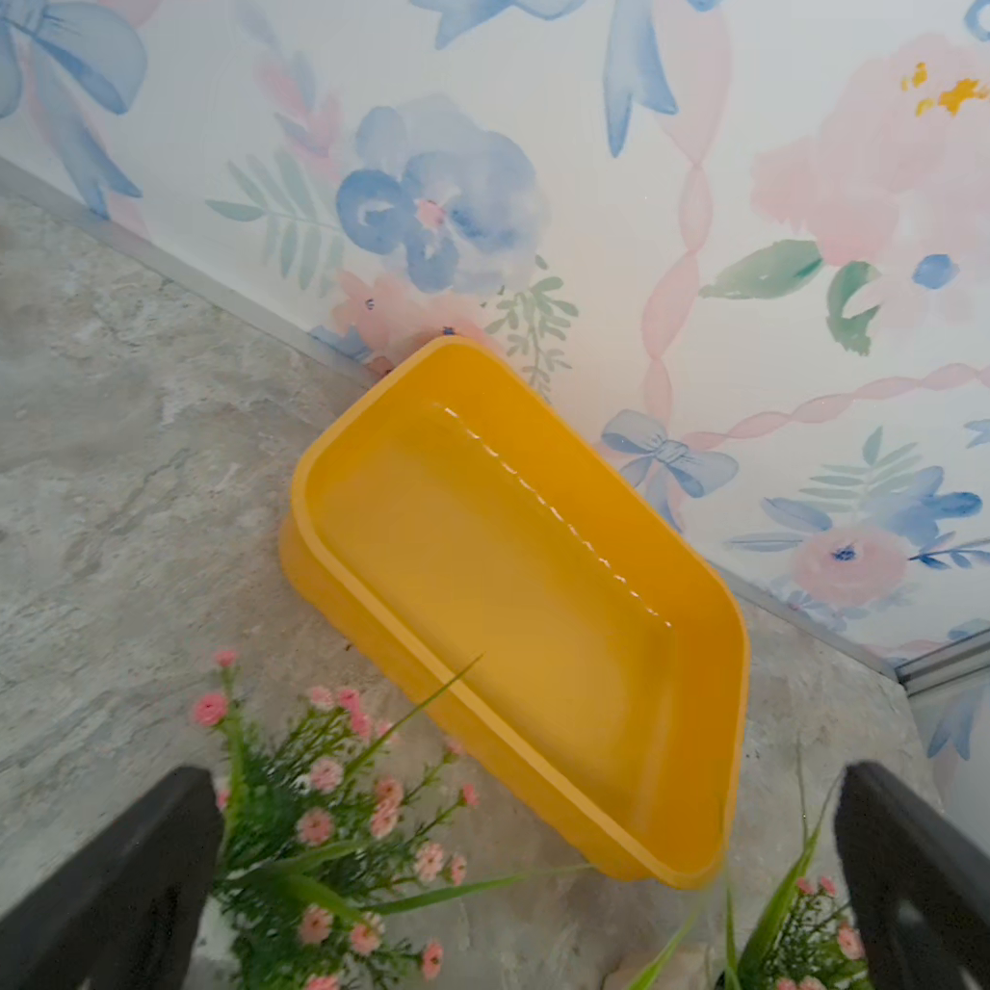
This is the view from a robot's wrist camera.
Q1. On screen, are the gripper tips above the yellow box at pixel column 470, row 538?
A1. no

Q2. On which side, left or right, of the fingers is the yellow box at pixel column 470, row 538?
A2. left

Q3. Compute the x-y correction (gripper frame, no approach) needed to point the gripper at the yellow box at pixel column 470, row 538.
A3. 4.7 cm left and 21.7 cm down

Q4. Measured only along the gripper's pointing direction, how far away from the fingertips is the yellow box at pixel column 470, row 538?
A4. roughly 35.1 cm

